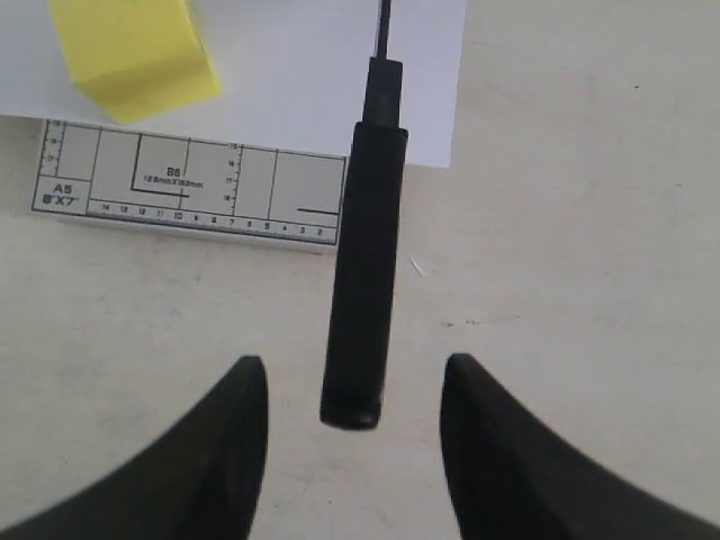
from the fingertips to the blade handle, what's the x, y, z offset in millimeters? axes are x right, y down, z forward.
=> (3, -21, 54)
